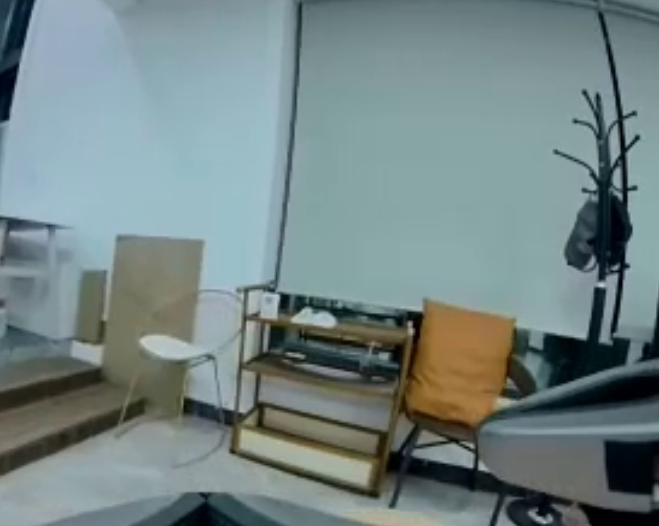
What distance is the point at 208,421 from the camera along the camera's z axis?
1819mm

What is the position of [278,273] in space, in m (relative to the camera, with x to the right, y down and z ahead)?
(-0.276, 0.058, 2.038)

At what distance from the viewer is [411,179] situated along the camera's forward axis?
6.469ft

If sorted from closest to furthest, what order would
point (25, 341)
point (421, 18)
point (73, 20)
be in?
point (25, 341) → point (421, 18) → point (73, 20)

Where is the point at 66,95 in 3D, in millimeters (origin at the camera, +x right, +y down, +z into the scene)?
(-1873, -1377, 2201)

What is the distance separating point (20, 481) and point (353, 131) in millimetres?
2269

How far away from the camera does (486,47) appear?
1.970 meters

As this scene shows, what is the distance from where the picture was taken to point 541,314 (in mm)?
1809

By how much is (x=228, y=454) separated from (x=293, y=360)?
557 millimetres

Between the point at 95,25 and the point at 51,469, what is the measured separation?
3.052 m

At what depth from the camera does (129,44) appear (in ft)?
6.971

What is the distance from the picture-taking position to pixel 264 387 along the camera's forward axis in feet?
6.019

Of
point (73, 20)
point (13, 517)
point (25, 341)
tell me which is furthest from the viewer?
point (73, 20)

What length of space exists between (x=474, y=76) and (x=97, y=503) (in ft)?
8.605

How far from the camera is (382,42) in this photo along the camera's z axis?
206.5cm

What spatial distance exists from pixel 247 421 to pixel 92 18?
312.8 centimetres

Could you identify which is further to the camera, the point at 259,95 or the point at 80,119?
the point at 80,119

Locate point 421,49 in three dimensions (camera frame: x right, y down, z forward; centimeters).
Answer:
(56.2, -118.6, 202.6)

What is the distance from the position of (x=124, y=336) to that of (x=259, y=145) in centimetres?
135.0

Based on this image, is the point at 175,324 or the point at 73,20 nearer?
the point at 175,324

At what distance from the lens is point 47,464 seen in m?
0.981

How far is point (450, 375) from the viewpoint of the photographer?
1.476m

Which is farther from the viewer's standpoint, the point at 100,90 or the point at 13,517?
the point at 100,90
